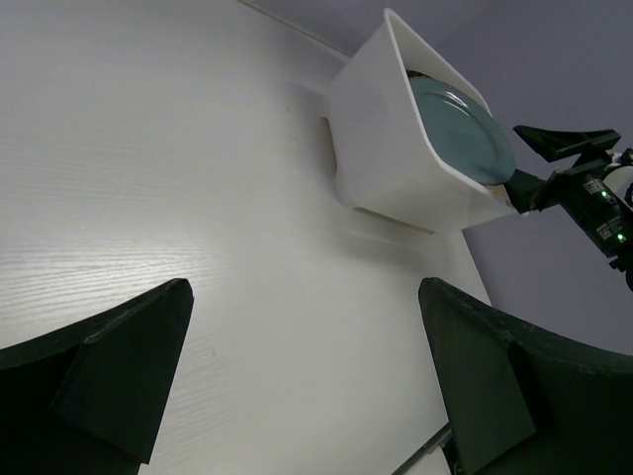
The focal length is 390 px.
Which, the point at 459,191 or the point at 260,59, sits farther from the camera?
the point at 260,59

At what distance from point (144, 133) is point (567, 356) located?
0.406 m

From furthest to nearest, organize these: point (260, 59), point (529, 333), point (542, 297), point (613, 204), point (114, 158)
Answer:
point (542, 297), point (260, 59), point (613, 204), point (114, 158), point (529, 333)

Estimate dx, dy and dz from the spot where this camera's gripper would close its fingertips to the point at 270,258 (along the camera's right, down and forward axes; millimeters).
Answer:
(-49, 1, 291)

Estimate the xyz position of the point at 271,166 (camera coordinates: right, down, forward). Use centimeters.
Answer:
(-6.2, -9.9, 50.1)

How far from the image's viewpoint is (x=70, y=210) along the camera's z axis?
12.15 inches

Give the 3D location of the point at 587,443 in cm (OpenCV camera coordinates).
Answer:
(4.3, 3.2, 6.1)

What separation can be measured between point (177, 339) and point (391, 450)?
411mm

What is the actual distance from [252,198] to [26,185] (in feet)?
0.720

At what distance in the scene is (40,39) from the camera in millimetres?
346

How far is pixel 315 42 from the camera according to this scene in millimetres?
722

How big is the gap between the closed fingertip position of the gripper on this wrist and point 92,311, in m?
0.224

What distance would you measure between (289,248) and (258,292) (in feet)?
0.257

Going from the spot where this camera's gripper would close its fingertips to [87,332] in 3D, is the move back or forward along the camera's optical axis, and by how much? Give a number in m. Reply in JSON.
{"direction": "back", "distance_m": 0.058}

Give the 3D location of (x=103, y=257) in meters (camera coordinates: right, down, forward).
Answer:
(-0.176, 0.012, 0.313)

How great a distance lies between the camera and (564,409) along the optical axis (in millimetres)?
63

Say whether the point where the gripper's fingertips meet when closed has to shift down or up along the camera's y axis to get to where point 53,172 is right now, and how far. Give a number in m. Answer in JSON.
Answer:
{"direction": "up", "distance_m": 0.073}

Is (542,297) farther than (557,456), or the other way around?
(542,297)

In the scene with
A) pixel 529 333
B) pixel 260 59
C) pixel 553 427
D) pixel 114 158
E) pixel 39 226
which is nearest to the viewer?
pixel 553 427

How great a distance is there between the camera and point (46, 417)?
7.2 centimetres

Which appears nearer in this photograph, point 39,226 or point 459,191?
point 39,226

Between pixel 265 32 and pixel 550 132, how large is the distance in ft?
1.490

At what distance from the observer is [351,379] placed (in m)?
0.459

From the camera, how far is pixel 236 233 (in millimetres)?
420

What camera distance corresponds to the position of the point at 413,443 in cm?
49.2

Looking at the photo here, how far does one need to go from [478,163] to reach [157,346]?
1.899 ft

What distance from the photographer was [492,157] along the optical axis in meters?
0.611
